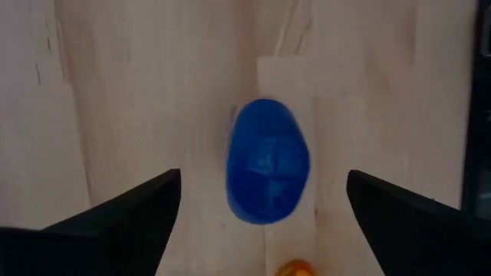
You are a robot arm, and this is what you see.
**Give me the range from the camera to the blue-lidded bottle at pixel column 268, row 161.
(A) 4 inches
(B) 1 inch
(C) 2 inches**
A

